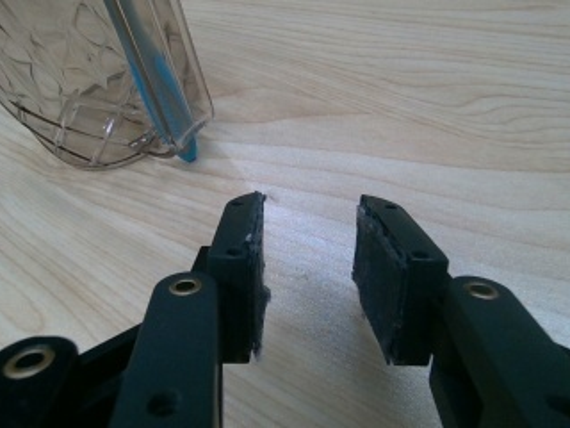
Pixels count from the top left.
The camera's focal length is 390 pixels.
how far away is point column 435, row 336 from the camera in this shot 76 mm
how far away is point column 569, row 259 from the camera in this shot 117 mm
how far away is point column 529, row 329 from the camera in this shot 61 mm
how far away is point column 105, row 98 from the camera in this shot 138 mm
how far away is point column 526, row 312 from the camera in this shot 65 mm
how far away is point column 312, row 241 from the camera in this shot 134 mm
